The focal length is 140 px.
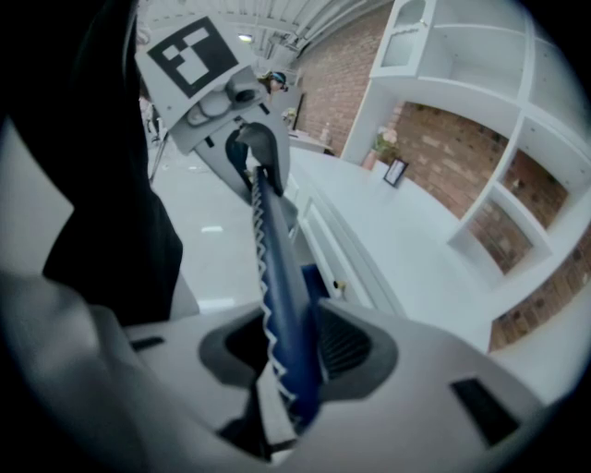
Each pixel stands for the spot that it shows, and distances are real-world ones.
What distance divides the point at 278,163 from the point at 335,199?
0.209m

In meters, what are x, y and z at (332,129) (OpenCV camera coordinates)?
(0.362, -1.113, 1.280)

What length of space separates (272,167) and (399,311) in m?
0.258

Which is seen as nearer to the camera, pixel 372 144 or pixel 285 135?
pixel 285 135

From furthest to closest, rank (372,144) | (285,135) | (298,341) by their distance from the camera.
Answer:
(372,144)
(285,135)
(298,341)

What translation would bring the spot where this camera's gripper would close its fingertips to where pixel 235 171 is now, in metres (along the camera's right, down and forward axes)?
(-0.061, -0.119, 0.027)

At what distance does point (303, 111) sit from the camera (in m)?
1.914

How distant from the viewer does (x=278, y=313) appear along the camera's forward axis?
0.074 m

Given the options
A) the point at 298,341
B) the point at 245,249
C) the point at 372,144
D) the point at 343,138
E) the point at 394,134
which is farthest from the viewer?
the point at 343,138

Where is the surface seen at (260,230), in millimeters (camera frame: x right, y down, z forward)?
(-31, -2, 109)

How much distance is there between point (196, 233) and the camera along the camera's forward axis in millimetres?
1001

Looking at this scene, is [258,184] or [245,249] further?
[245,249]

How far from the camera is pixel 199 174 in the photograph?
5.392ft

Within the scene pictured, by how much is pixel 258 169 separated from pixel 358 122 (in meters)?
0.808

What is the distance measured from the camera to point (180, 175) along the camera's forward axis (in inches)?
60.27

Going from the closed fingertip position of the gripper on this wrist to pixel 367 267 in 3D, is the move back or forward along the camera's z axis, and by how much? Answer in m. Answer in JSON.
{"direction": "forward", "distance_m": 0.107}

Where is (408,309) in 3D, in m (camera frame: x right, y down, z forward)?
(0.150, 0.107, 0.146)

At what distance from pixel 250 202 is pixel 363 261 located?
0.652 feet

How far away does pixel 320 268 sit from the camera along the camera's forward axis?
350 millimetres

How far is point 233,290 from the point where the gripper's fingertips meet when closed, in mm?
864

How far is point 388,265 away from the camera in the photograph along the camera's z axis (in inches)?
7.87

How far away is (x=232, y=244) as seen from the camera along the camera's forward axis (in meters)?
1.032

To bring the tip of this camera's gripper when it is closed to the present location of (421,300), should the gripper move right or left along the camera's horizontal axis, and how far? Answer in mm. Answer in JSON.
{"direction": "right", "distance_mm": 196}

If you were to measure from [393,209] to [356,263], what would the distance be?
29.3cm

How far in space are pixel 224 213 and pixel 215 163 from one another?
1.299m

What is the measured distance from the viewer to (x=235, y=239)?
3.505 feet

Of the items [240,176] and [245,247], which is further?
[245,247]
